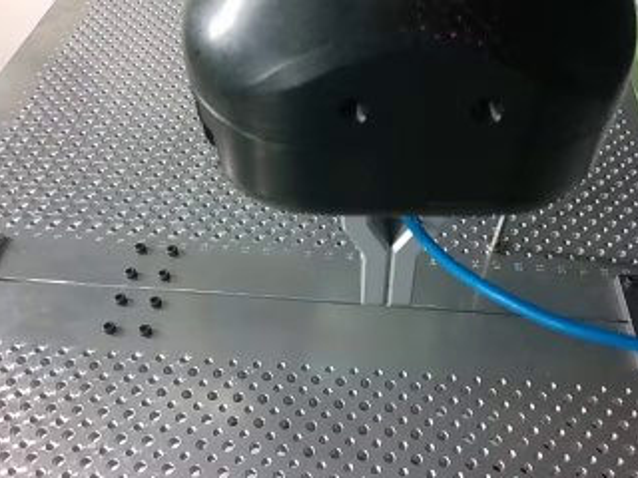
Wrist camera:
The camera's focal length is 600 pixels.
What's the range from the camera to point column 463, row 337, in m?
The estimated depth of point column 463, row 337 from the camera is 0.511m.
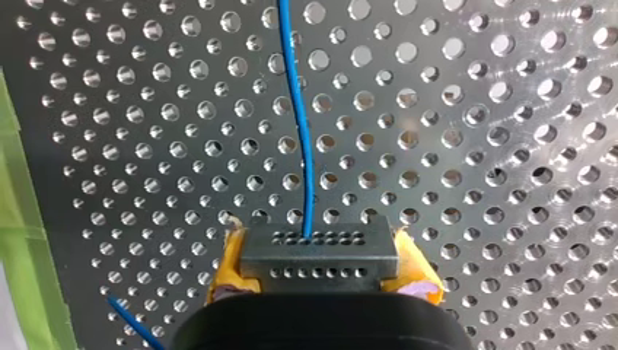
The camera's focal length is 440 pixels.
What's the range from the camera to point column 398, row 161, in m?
The estimated depth of point column 398, row 161 from the camera is 0.216m.
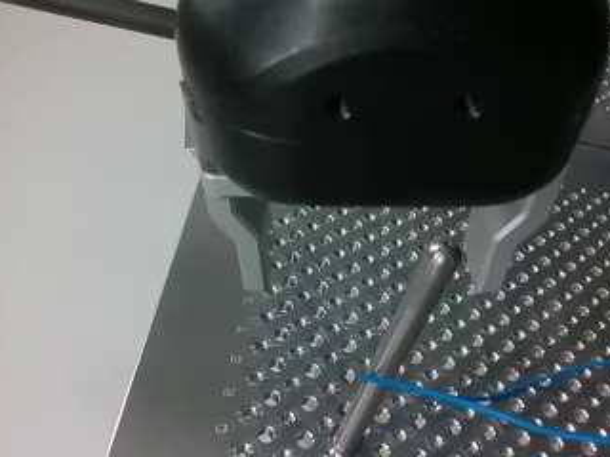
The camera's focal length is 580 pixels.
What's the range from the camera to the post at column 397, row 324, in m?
The estimated depth of the post at column 397, row 324 from the camera is 0.208m.
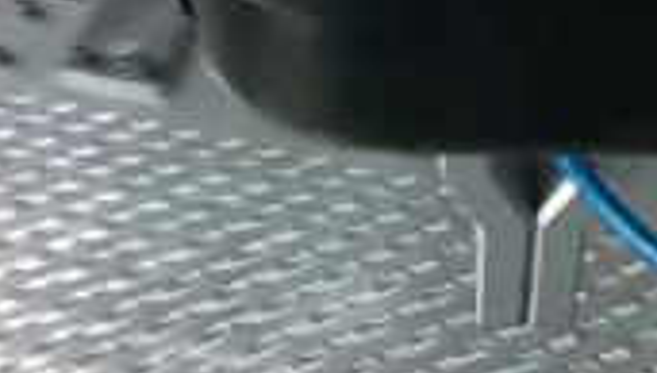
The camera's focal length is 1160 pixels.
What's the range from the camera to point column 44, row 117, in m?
The estimated depth of point column 44, row 117 from the camera is 0.539m.
